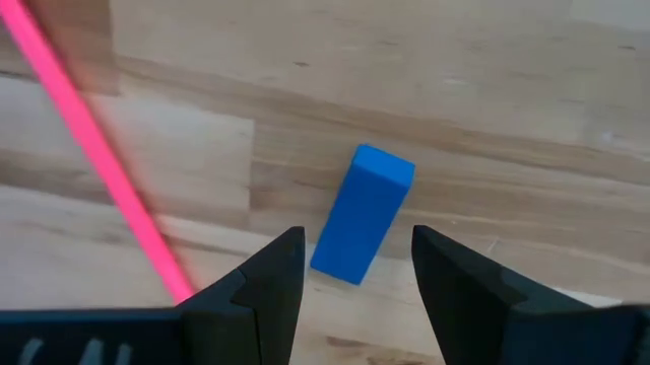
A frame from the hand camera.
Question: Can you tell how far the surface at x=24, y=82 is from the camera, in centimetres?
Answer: 11.6

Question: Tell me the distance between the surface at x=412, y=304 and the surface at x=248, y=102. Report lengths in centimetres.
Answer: 9.8

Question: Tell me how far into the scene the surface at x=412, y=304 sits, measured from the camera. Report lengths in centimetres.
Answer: 12.9

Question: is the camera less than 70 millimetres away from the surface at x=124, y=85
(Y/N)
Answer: N

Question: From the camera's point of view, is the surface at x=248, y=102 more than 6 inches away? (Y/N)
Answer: N

